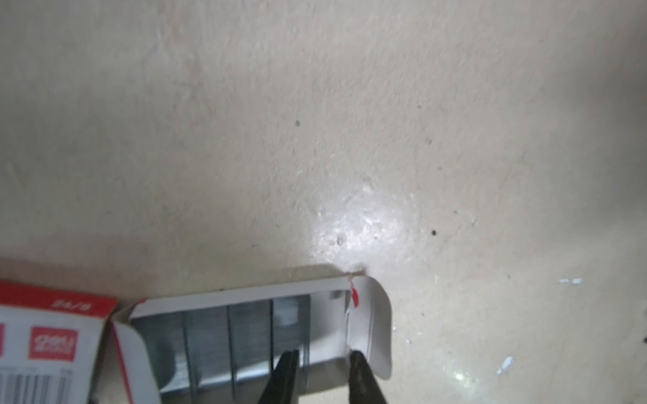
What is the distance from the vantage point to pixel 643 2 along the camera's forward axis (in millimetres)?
105

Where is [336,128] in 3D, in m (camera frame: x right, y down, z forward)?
(0.004, -0.021, 0.088)

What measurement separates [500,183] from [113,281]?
5.34 inches

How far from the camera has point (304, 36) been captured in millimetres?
78

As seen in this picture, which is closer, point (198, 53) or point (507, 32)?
point (198, 53)

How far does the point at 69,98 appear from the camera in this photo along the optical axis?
0.069 metres

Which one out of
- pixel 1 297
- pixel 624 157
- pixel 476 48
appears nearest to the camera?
pixel 1 297

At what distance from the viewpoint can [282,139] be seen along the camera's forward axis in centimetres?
8.4

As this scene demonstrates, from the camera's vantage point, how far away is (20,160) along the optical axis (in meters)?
0.069

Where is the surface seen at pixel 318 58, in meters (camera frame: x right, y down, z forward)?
(-0.001, -0.038, 0.081)

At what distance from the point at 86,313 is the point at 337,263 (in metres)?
0.073

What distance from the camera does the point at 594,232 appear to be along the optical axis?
0.132 metres

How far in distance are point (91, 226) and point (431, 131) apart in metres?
0.105

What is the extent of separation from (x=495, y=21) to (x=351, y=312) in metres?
0.103

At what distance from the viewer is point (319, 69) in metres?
0.082

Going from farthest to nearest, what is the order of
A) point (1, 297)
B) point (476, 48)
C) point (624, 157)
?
1. point (624, 157)
2. point (476, 48)
3. point (1, 297)

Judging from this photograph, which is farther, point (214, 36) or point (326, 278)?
point (326, 278)

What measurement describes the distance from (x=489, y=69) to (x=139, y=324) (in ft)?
0.432

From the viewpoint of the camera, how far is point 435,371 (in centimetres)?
13.0

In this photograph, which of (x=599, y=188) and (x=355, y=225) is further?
(x=599, y=188)

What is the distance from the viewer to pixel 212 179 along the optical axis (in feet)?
0.269

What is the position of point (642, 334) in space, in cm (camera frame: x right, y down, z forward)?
(18.9, 7.4, 16.8)

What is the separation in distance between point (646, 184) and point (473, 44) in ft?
0.382
